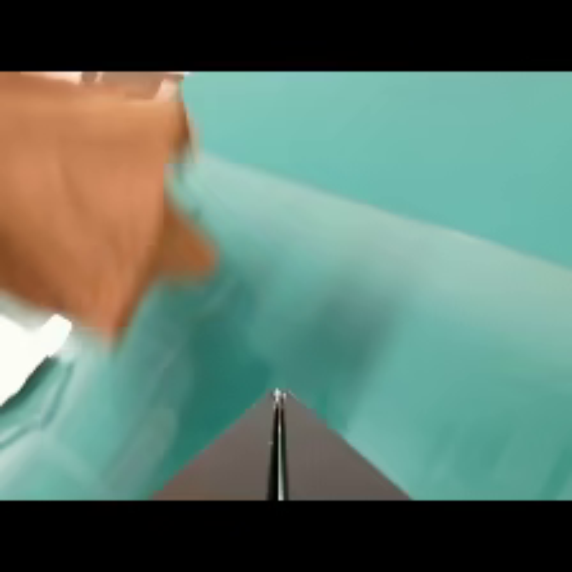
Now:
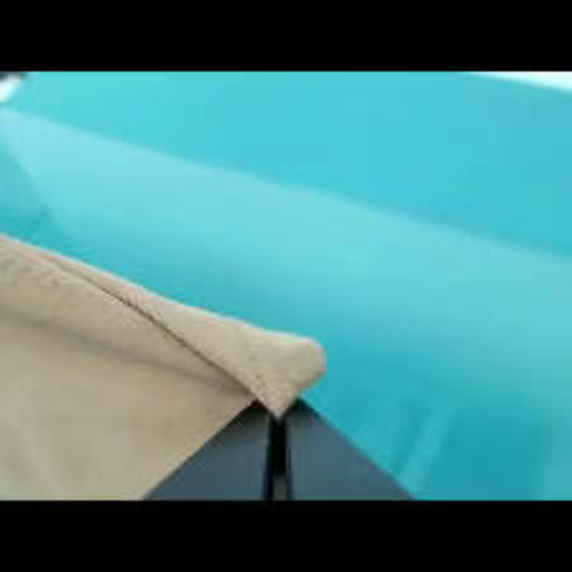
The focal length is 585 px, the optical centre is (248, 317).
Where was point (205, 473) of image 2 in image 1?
on the gripper
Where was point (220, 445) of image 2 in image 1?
on the gripper
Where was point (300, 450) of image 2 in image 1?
on the gripper
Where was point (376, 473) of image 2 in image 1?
on the gripper
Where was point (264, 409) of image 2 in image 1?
on the gripper
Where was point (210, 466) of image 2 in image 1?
on the gripper
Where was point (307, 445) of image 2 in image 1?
on the gripper
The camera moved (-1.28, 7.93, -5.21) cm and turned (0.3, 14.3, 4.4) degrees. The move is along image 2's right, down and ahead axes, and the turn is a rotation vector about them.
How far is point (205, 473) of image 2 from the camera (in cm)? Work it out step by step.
In image 1: it moves with the camera, so can't triangulate
Depth ≈ 11.5 cm
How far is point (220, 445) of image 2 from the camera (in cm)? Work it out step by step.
In image 1: it moves with the camera, so can't triangulate
Depth ≈ 12.9 cm
